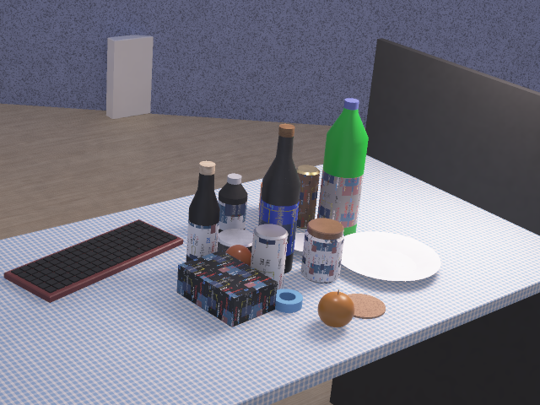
Prompt: the box near (226, 288) or the spot at pixel (245, 192) nearer to camera
Reply in plain English.
Response: Should be the box near (226, 288).

Prompt: how far is it the box near (226, 288) to the spot at pixel (245, 192)
Reply in plain English.
Response: About 36 cm apart.

Prompt: Where along the depth axis is the keyboard near (92, 260), counting from the camera? Reply in plain English.
Response: Approximately 193 cm.

Prompt: How far would I have to move to get from the bottle near (232, 204) to the can near (307, 194) in a straight line? Reply in plain English.
Response: approx 18 cm

Prompt: Find the distance between the can near (307, 194) and the camera. Reply in plain English.
Response: I'd say 215 cm.

